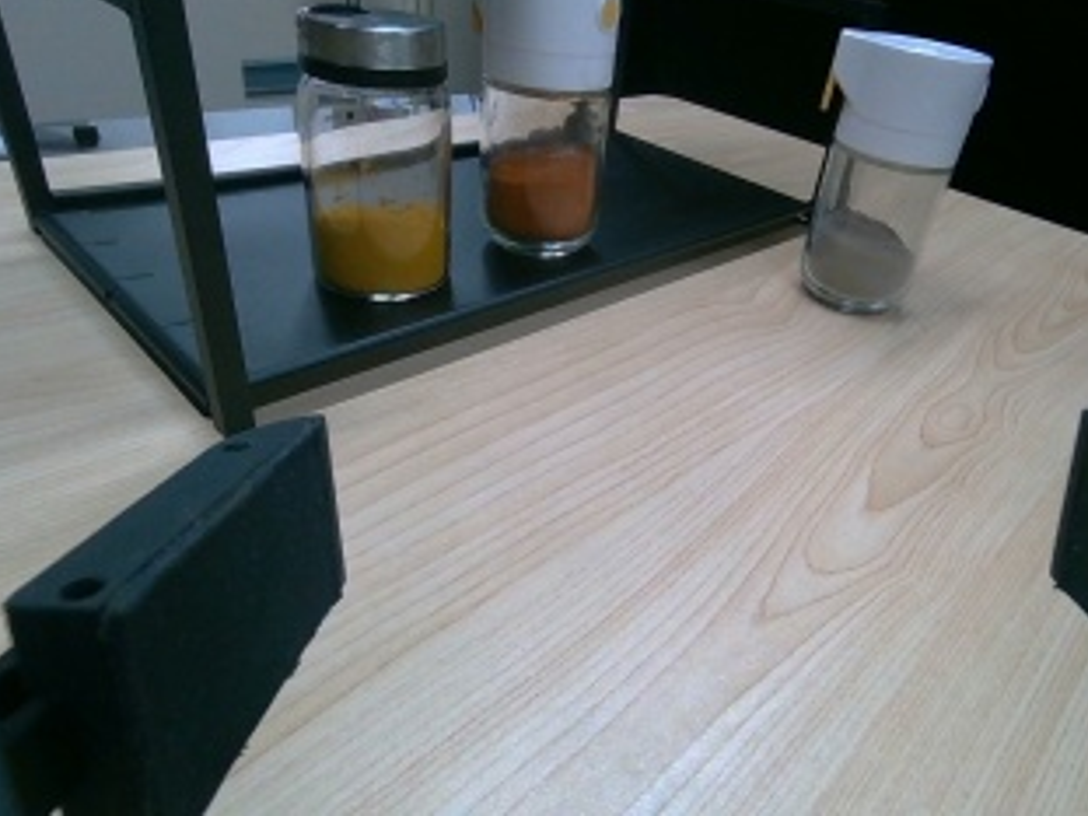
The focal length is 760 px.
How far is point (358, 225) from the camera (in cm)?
35.7
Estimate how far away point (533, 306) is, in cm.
40.7
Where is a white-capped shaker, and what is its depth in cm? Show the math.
Location: (893, 169)
Edge pixels: (850, 313), (918, 41)
Apparent span = √((918 - 850)² + (313 - 41)²) = 280 px
Real span ≈ 15.1 cm
Distance = focal length · real span / apparent span = 760 · 15.1 / 280 = 41.0 cm
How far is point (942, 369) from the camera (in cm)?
41.7
